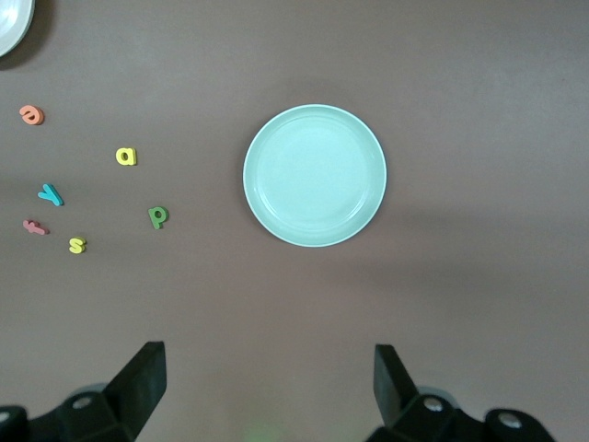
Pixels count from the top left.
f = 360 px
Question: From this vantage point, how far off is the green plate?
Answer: 51.4 centimetres

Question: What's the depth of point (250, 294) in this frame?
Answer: 57.1 centimetres

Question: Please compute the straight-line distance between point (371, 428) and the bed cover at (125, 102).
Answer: Not in the image

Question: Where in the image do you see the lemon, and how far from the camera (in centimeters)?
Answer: No lemon visible

